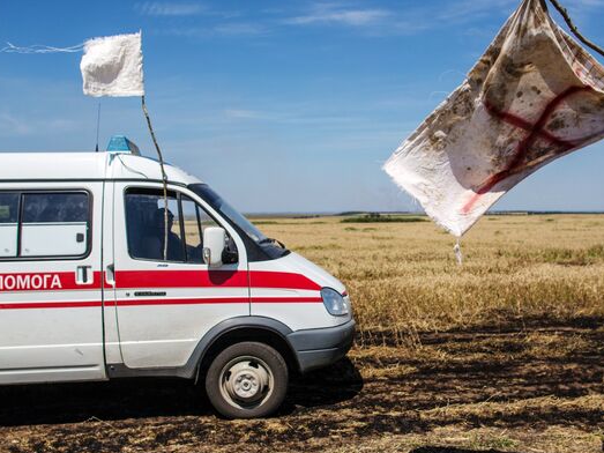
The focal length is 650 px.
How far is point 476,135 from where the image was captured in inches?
141

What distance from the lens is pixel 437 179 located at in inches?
141

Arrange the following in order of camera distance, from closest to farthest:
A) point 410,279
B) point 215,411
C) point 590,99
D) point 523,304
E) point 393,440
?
1. point 590,99
2. point 393,440
3. point 215,411
4. point 523,304
5. point 410,279

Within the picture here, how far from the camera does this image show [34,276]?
5.96m

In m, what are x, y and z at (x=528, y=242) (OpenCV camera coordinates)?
(11.53, 0.79, 32.25)

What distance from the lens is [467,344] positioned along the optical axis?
30.4 ft

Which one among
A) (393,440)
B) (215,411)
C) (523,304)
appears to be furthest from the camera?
(523,304)

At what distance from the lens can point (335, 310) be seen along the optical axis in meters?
6.36

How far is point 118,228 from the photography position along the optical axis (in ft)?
20.0

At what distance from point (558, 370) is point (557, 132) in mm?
5029

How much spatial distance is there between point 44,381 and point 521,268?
48.0 feet

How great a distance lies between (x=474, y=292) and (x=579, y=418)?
728 cm

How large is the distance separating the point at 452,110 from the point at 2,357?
4.65 metres

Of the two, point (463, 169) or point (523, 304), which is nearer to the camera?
point (463, 169)

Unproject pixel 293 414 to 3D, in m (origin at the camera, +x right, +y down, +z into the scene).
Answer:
(-0.08, 1.87, 6.39)

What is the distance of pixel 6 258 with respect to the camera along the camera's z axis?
5.98 meters

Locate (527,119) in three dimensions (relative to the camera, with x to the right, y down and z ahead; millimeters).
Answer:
(1262, -598, 3567)

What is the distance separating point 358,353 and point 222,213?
3.50 metres

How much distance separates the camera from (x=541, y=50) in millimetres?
3370

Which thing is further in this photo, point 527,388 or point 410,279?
point 410,279

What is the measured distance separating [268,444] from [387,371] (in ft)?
8.78

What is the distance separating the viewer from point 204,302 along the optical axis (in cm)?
611

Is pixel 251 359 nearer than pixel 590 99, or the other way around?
pixel 590 99
